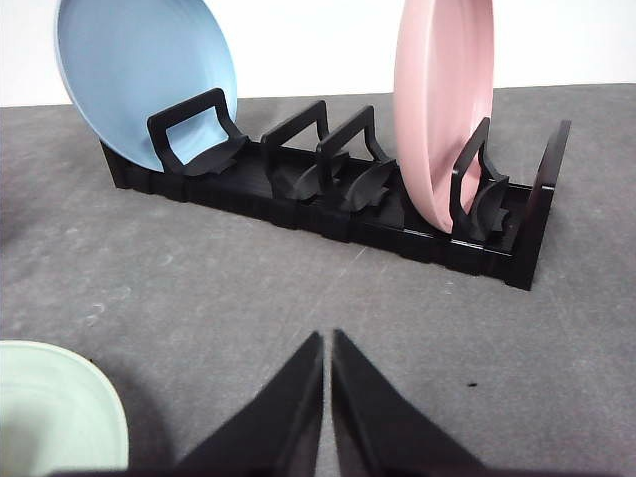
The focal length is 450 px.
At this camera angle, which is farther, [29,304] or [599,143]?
[599,143]

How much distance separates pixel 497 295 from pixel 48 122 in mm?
655

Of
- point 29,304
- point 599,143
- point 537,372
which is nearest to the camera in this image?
point 537,372

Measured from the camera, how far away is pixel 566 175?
1.443 ft

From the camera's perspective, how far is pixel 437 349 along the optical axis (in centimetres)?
26.9

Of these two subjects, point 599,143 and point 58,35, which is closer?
point 58,35

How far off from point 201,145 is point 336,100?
0.870 feet

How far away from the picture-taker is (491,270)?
316 mm

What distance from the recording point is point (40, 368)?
25.2 centimetres

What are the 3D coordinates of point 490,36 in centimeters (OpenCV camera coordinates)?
(14.3, -16.8, 37.5)

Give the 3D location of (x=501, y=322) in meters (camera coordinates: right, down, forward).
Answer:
(0.115, 0.053, 0.284)

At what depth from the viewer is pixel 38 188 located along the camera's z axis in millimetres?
479

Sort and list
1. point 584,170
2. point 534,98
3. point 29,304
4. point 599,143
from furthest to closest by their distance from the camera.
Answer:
point 534,98
point 599,143
point 584,170
point 29,304

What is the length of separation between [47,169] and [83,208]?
0.127m

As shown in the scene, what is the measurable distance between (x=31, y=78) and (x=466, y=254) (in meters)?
0.729

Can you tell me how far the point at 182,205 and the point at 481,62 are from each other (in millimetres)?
296

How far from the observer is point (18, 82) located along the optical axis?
2.362 feet

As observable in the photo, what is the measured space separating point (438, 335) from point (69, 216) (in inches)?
13.76

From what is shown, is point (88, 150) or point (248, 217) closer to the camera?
point (248, 217)

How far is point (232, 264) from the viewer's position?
0.351 metres

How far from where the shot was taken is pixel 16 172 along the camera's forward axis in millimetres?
517

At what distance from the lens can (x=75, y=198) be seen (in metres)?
0.457

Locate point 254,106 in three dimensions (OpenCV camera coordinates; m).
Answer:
(-0.094, -0.195, 0.671)
